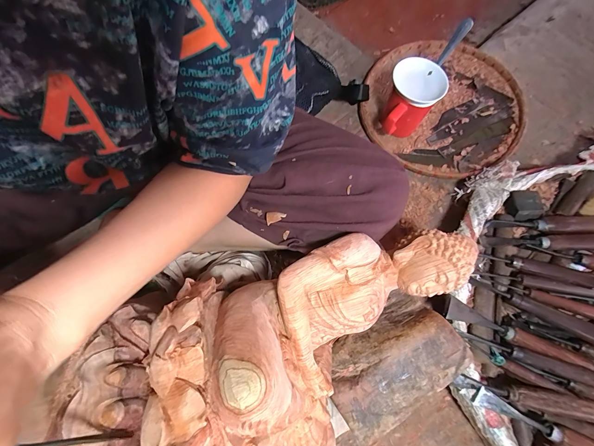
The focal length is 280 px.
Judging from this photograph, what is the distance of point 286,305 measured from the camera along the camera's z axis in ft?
0.82

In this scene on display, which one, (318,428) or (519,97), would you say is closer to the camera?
(318,428)

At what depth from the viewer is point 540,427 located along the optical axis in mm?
324

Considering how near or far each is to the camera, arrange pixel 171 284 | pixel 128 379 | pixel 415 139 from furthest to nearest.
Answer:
1. pixel 415 139
2. pixel 171 284
3. pixel 128 379

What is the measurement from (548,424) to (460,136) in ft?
1.49

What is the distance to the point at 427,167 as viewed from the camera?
1.679 feet

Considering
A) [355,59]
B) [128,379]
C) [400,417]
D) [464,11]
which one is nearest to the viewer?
[128,379]

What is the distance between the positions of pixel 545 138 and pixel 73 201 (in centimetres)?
83.2

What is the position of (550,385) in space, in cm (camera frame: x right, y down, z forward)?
(31.5, 20.2, 34.7)

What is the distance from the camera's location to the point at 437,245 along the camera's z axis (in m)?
0.29

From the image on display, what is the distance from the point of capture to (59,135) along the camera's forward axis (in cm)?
19.3

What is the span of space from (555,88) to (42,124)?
0.88 m

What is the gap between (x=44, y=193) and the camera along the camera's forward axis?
33.4 centimetres

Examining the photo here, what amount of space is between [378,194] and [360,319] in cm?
13.0

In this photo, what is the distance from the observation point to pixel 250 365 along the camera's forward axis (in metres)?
0.19

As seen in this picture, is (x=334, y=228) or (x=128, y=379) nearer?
(x=128, y=379)

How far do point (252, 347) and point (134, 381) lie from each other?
10.1 centimetres

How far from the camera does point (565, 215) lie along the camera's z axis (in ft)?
1.34

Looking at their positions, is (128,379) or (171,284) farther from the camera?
(171,284)

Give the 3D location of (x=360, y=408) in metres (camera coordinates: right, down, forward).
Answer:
(0.072, 0.209, 0.314)

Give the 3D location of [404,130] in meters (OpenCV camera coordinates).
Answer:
(0.219, -0.189, 0.571)

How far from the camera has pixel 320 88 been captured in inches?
20.05

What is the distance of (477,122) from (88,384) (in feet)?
2.27
